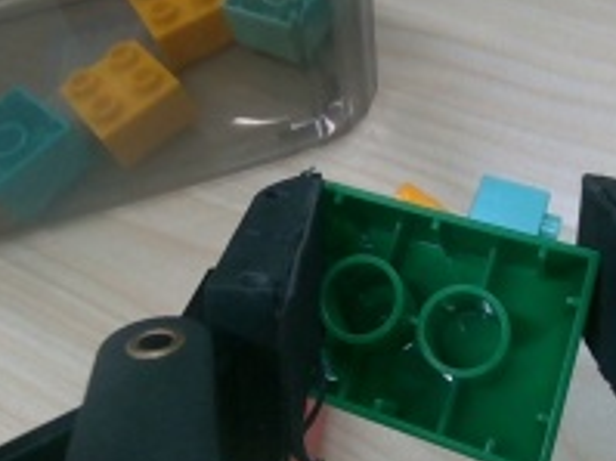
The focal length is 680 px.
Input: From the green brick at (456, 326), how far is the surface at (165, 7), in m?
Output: 0.113 m
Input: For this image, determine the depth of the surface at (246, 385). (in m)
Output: 0.076 m
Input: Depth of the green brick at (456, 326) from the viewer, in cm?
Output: 9.1 cm
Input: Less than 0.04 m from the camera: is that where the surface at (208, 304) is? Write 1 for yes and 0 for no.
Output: 0
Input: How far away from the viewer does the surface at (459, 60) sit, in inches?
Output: 9.6 in
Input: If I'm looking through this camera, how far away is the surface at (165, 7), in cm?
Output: 16.4 cm
